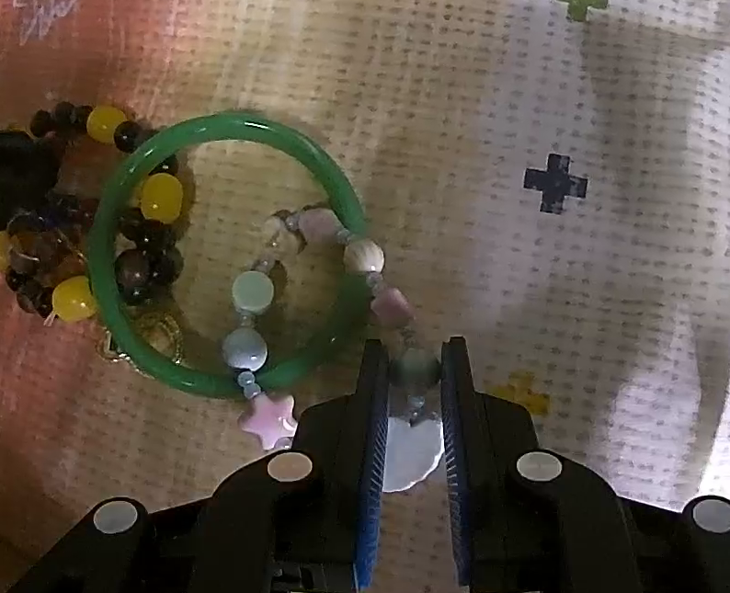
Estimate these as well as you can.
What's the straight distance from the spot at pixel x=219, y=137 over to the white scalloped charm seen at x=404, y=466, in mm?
It comes to 96 millimetres.
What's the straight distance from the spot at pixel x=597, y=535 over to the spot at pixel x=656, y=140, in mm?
It comes to 107 millimetres.
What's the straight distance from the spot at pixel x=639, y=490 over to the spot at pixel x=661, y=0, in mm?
It comes to 133 millimetres.
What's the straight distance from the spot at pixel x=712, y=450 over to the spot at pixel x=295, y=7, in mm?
It comes to 170 millimetres.
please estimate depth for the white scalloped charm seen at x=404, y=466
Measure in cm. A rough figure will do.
Somewhere near 12 centimetres.
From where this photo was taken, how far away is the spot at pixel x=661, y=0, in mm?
About 129 millimetres from the camera.
